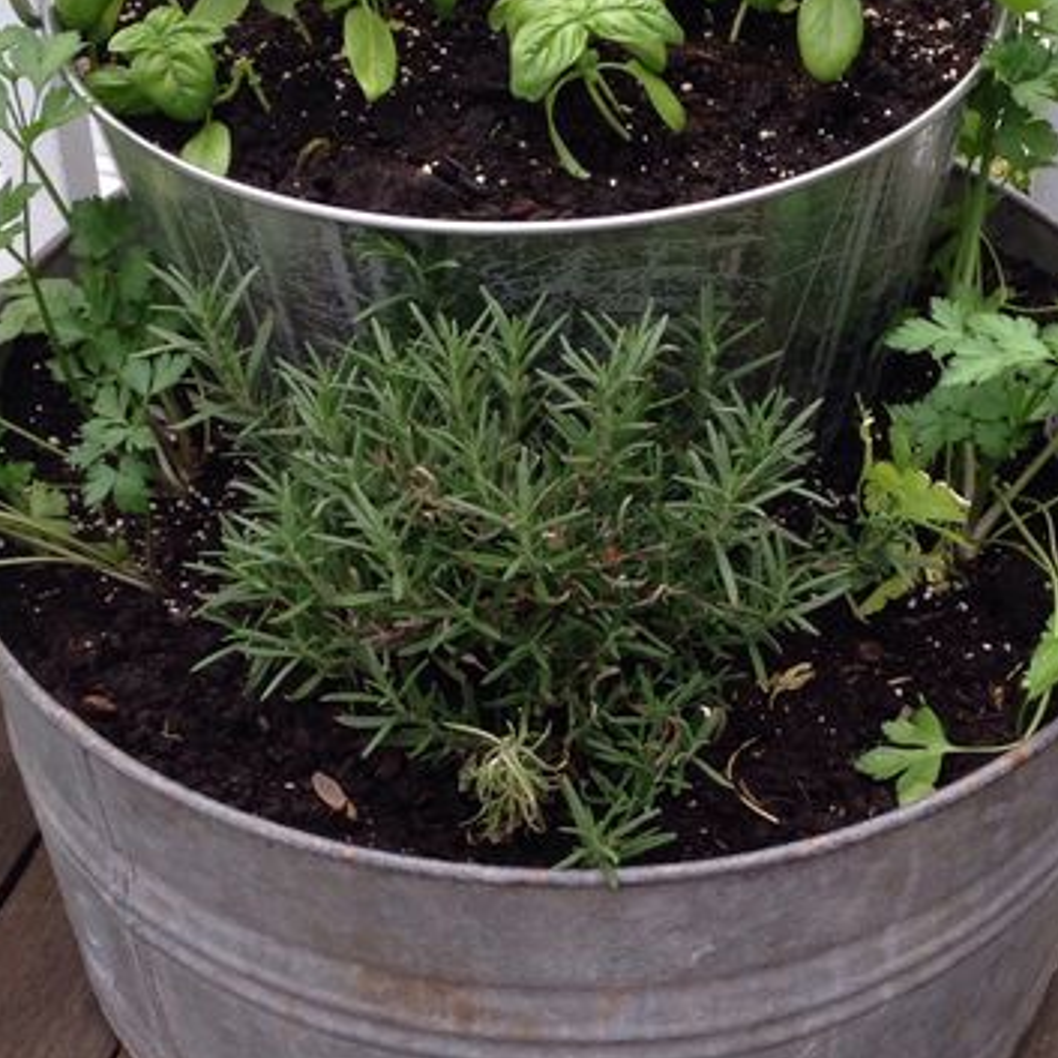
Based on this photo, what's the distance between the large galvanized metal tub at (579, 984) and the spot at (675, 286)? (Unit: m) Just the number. 0.32
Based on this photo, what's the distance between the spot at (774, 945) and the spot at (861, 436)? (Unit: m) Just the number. 0.32
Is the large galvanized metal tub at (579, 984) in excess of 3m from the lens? nope
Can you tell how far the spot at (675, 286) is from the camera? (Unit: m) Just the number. 1.51
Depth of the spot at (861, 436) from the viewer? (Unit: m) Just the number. 1.70
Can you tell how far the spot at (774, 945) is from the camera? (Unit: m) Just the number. 1.49
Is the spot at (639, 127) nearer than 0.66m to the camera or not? nope
